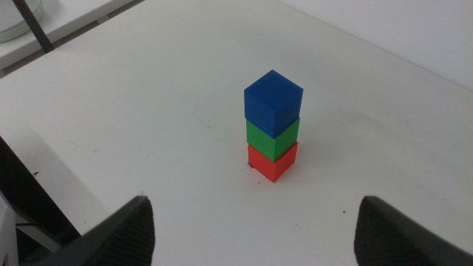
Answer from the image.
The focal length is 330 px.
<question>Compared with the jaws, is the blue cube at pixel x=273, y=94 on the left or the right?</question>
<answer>right</answer>
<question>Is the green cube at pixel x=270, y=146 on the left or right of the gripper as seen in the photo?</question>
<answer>right</answer>
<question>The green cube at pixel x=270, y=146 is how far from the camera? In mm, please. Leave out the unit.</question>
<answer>423</answer>
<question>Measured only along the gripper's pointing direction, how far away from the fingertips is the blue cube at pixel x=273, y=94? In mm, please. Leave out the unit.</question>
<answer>274</answer>
